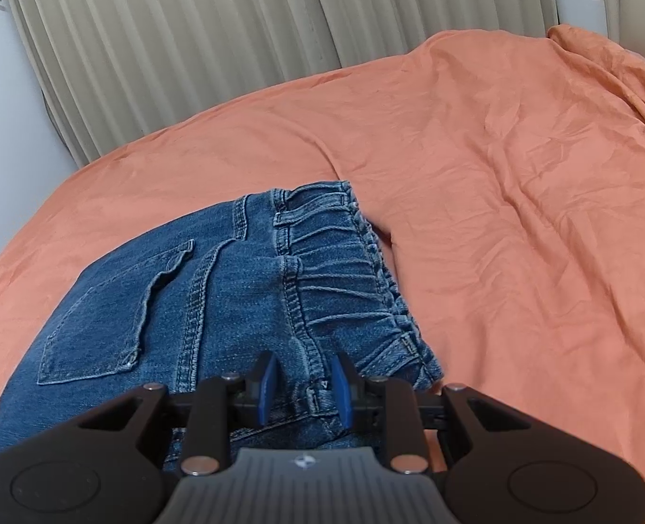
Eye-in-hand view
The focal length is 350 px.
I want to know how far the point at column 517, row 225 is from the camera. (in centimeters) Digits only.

24.5

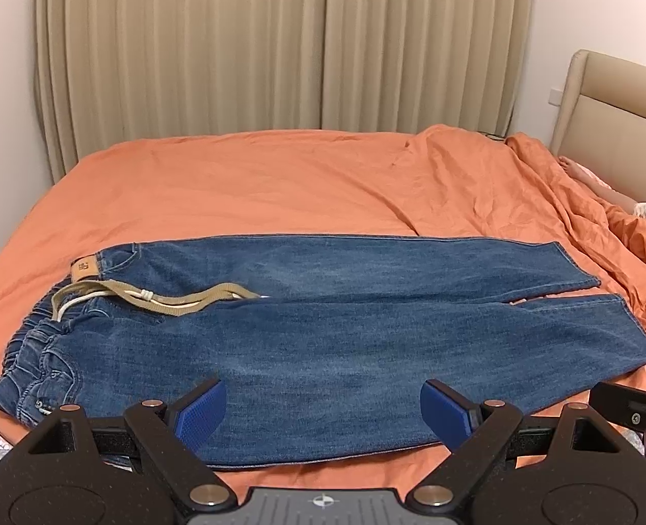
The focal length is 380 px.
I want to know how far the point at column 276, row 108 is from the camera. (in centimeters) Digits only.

161.3

